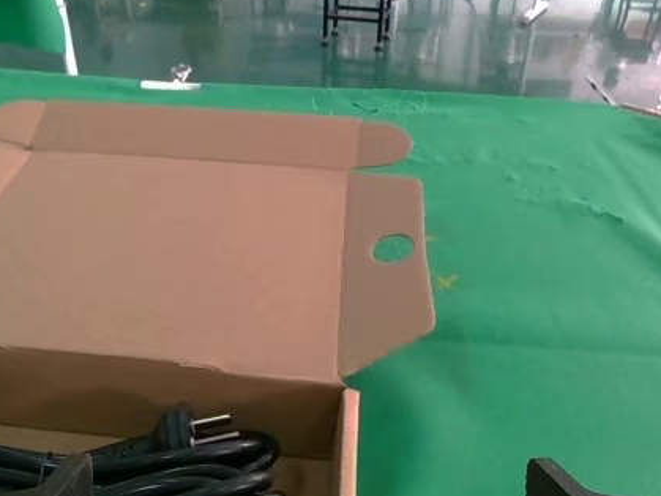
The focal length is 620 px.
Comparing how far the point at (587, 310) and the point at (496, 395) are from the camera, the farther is the point at (587, 310).
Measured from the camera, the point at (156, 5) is three hundred sixty-one centimetres away.
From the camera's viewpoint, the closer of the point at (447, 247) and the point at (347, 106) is the point at (447, 247).
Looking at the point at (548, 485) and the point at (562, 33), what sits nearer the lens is the point at (548, 485).
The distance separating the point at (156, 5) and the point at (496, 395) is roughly three hundred seventy-eight centimetres.
